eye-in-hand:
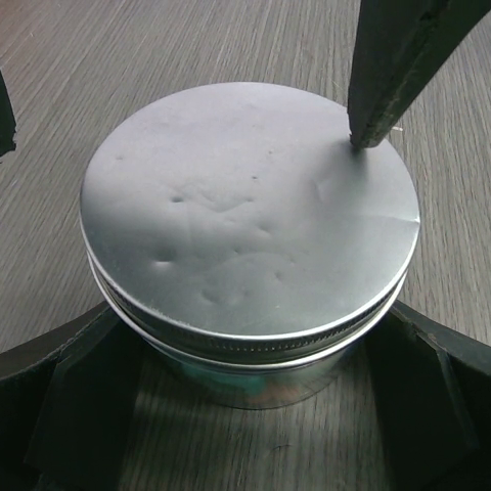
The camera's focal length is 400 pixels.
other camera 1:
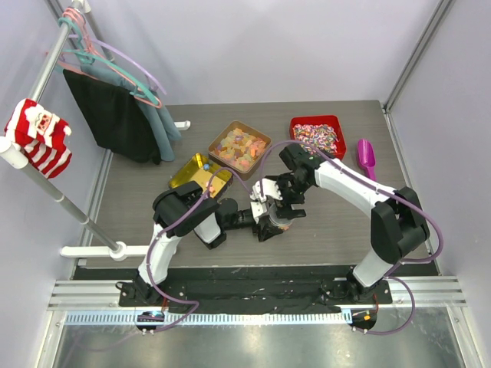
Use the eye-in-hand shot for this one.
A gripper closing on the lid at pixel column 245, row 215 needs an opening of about 7.7 cm.
